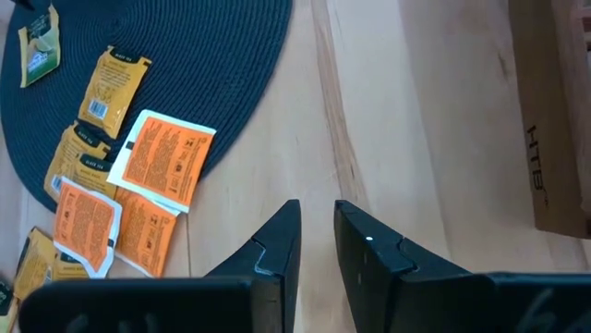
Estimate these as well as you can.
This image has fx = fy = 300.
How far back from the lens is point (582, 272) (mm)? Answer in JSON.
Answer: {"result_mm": 138}
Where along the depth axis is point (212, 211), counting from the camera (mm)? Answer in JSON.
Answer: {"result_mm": 220}
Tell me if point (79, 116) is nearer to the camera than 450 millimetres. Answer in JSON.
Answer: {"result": true}
